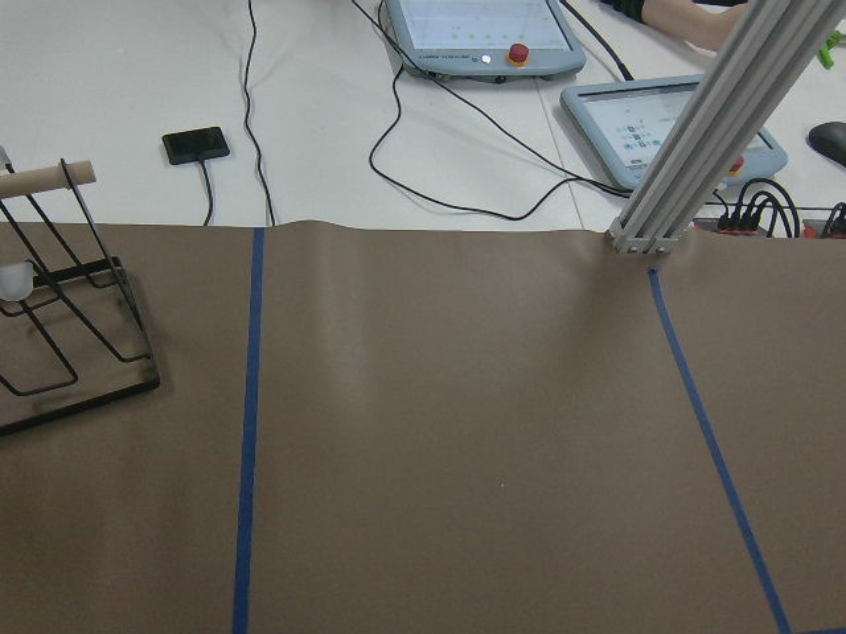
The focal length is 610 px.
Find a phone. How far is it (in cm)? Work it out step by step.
Location: (201, 144)
Edges: (167, 150), (225, 140)
Size in the image = √((225 − 167)² + (150 − 140)²) = 59 px
Actual size ≈ 7.2 cm
Depth = focal length × actual size / size in the image = 610 × 7.2 / 59 = 74.4 cm
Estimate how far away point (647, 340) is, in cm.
59.4
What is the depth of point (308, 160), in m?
0.810
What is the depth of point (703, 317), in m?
0.621
